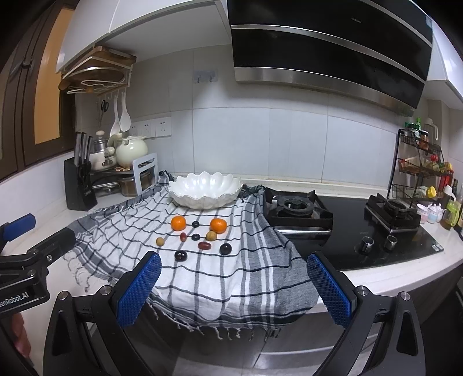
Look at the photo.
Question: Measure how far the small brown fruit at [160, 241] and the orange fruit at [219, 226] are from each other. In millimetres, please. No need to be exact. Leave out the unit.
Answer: 161

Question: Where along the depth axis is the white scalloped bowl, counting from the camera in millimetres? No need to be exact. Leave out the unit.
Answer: 746

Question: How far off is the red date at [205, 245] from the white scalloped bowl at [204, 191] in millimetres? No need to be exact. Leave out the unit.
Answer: 368

